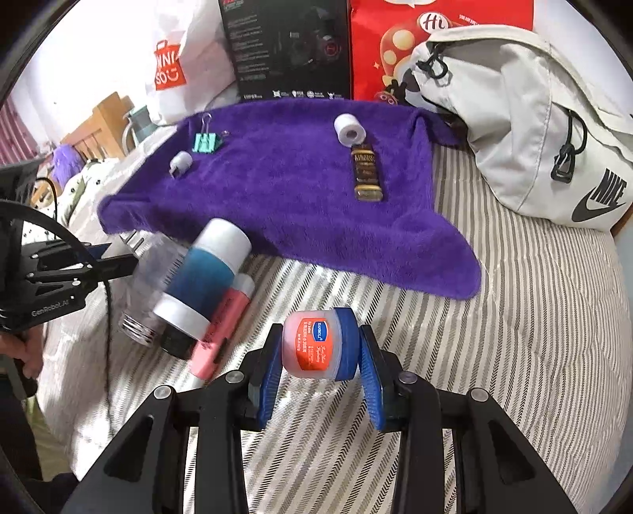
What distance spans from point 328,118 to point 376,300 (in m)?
0.232

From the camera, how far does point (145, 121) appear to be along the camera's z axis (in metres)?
0.393

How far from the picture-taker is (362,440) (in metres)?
0.111

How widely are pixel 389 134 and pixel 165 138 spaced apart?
408 millimetres

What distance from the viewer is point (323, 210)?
19.4cm

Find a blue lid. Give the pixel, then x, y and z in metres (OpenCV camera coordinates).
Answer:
(347,344), at (0.011, 0.033, 0.104)

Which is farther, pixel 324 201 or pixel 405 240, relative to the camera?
pixel 324 201

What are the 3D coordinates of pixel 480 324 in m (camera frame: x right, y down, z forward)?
(0.108, 0.038, 0.137)

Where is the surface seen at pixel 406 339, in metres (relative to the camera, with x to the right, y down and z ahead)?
(0.052, 0.043, 0.139)

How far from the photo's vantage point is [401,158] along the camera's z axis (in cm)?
22.3

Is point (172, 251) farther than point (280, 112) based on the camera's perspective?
No

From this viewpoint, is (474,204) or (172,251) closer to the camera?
(172,251)

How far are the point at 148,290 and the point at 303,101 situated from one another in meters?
0.274

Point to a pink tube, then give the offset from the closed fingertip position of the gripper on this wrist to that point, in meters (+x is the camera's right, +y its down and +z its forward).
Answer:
(220, 328), offset (-0.066, 0.001, 0.013)

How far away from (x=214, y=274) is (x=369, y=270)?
9.7 cm

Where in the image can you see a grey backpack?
[514,119]

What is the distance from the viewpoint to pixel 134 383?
13.2cm

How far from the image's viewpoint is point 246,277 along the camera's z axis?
0.530 feet

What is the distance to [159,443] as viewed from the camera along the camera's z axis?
1.62 inches

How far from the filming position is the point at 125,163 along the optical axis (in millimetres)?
334

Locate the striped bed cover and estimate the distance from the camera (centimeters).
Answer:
[514, 316], 13.6 centimeters
